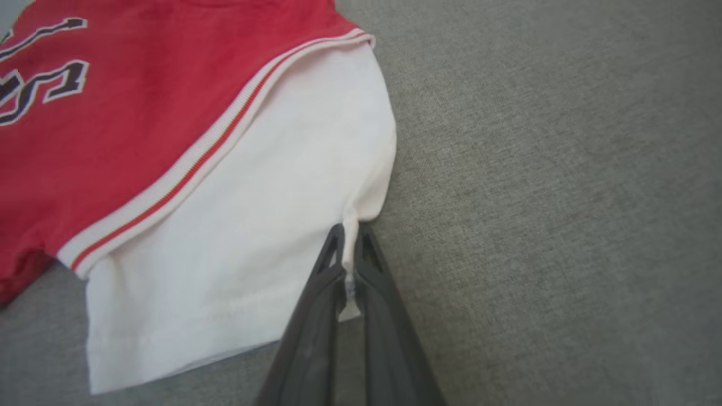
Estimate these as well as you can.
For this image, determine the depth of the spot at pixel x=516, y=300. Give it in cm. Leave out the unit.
8.4
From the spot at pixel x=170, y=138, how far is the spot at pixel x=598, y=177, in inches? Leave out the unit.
6.6
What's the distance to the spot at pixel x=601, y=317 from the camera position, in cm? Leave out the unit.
7.9
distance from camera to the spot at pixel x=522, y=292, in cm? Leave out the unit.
8.4
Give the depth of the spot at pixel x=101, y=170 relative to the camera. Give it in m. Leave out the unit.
0.116
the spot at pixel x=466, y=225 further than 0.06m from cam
yes
